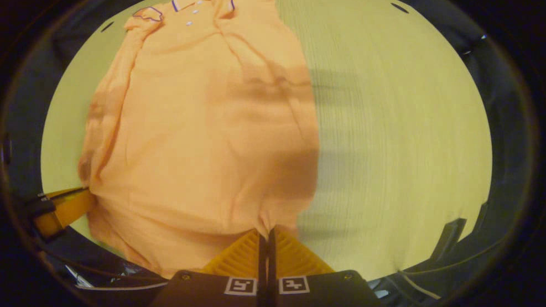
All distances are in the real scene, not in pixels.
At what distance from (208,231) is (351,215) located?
12.9 centimetres

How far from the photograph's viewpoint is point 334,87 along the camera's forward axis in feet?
0.491

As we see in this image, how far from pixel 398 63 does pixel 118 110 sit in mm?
350

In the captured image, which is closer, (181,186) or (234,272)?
(234,272)

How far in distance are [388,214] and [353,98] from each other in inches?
5.24

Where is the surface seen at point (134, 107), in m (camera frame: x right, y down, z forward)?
(-0.151, -0.058, 0.144)

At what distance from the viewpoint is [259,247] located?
0.347 ft

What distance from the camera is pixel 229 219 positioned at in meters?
0.137

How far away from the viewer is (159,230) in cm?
13.9

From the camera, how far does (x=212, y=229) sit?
13.7 cm

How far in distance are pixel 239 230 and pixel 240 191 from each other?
0.132 feet

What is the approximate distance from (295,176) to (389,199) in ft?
0.327

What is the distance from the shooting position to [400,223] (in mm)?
138

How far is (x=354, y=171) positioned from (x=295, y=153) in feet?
0.184

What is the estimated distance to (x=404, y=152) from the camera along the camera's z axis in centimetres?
14.5

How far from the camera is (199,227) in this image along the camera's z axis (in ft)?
0.451

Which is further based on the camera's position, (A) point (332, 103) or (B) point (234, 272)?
(A) point (332, 103)

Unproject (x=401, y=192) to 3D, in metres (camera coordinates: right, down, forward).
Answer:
(0.130, 0.043, 0.141)

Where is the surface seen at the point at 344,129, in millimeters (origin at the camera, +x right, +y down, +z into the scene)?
(63, -24, 146)

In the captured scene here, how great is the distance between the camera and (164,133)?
141 millimetres

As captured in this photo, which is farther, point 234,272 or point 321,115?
point 321,115
